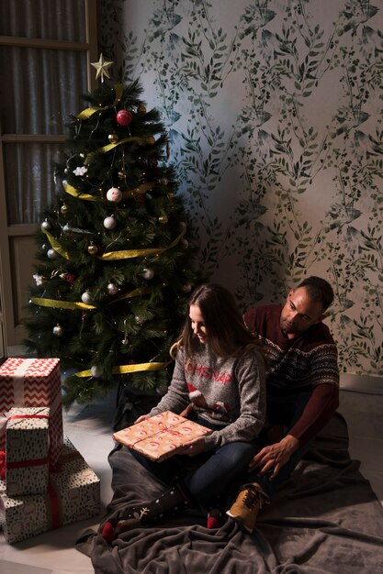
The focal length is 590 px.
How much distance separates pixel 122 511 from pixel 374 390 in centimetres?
171

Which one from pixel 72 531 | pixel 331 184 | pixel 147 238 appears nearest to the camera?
pixel 72 531

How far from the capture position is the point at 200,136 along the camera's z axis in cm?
331

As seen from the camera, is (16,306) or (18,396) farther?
(16,306)

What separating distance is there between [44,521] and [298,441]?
2.99ft

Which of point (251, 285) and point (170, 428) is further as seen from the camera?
point (251, 285)

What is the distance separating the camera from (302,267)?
3221 mm

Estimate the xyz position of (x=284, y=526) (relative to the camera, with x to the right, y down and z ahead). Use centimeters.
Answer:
(31, 81, 200)

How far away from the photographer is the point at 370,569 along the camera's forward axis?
70.2 inches

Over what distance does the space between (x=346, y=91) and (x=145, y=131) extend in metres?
1.07

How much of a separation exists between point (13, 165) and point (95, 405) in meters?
1.45

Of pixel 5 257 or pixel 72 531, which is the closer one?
pixel 72 531

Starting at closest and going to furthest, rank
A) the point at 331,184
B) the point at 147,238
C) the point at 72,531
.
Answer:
the point at 72,531, the point at 147,238, the point at 331,184

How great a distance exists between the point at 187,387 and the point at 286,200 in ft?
4.49

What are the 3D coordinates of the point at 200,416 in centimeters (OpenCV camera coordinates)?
(3, 48, 219)

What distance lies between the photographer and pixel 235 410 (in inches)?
83.7

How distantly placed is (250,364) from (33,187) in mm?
1973

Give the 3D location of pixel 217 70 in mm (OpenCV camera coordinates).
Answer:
(138, -1168, 3186)

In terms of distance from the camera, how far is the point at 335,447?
2564mm

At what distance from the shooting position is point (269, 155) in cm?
316

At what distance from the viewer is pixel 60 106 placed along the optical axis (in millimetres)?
3402

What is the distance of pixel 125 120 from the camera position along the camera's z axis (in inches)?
99.1

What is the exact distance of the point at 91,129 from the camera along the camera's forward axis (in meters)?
2.61
